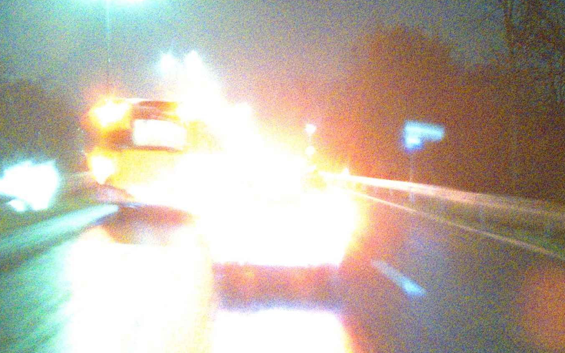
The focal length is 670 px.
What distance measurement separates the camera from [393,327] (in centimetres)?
651

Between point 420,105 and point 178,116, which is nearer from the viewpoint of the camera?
point 178,116

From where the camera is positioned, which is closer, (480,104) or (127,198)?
(127,198)

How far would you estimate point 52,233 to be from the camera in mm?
14389

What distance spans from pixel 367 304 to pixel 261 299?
1.25 m

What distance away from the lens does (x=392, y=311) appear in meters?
7.38

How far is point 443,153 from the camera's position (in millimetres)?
27887

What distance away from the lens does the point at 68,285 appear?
8.59 m

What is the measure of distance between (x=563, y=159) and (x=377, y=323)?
738 inches

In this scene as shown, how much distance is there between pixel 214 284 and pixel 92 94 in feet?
76.5

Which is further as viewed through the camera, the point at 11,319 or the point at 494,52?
the point at 494,52

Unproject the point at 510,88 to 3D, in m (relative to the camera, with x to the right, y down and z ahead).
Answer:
(11.12, -4.08, 32.87)

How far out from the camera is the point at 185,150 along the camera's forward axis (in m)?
17.9

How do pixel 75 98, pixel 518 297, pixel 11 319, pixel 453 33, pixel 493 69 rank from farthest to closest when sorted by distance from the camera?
1. pixel 493 69
2. pixel 75 98
3. pixel 453 33
4. pixel 518 297
5. pixel 11 319

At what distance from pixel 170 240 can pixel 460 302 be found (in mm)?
11230

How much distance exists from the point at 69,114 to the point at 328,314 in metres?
25.2

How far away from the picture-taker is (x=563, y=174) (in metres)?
22.3

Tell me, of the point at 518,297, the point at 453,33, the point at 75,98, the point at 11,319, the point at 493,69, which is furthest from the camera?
the point at 493,69

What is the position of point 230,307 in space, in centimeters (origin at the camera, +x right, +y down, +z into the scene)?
(-58, 140, 754)

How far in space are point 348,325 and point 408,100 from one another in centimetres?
2212

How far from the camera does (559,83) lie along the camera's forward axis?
39.1m

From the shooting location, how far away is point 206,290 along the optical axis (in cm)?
831

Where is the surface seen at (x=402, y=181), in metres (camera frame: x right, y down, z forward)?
(5.03, 0.18, 28.15)
